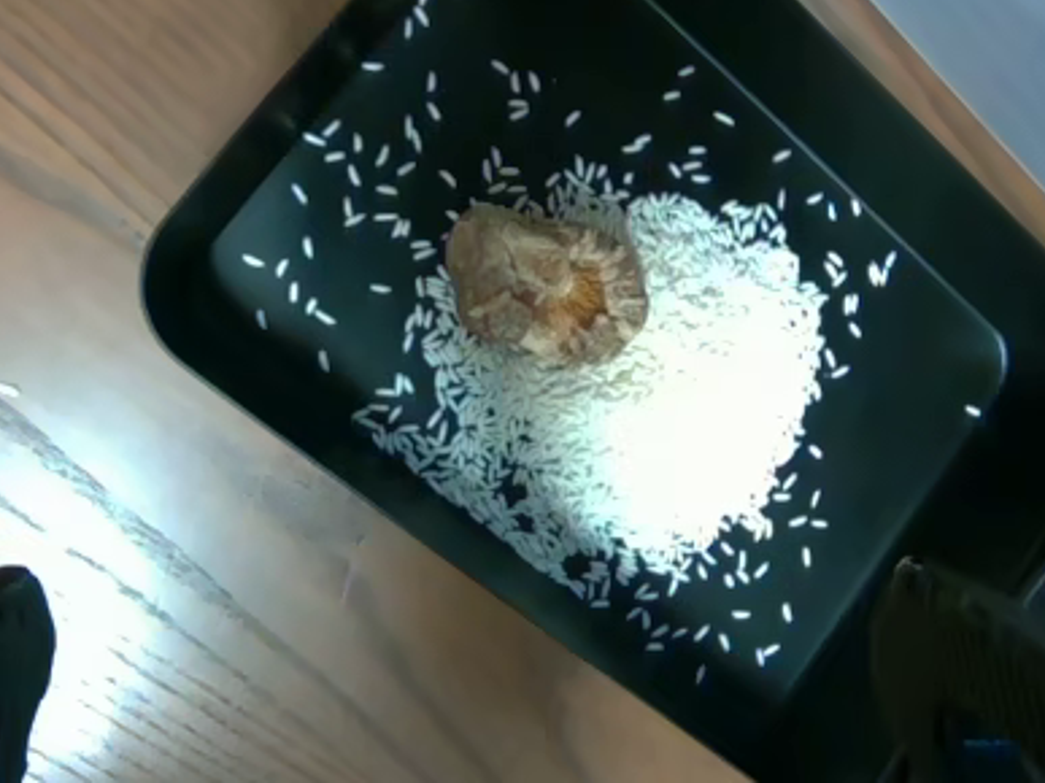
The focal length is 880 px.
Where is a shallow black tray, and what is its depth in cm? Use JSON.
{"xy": [641, 1], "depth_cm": 28.2}
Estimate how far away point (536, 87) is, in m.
0.275
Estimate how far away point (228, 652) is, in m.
0.264
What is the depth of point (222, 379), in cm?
24.0
